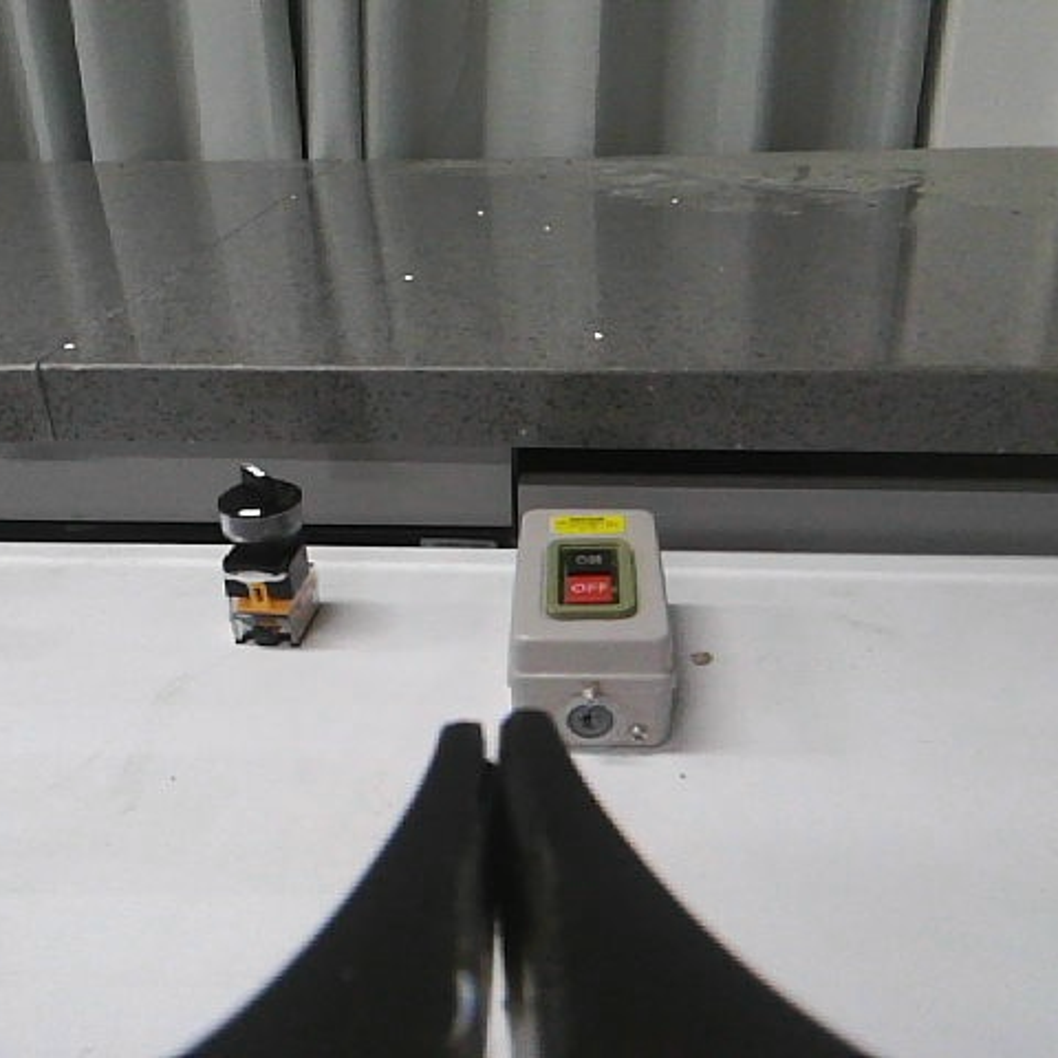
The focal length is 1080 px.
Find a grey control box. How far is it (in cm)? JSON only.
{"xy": [589, 638], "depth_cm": 37.6}
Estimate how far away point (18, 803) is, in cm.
38.1
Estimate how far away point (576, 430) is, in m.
0.497
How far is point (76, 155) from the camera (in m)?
1.099
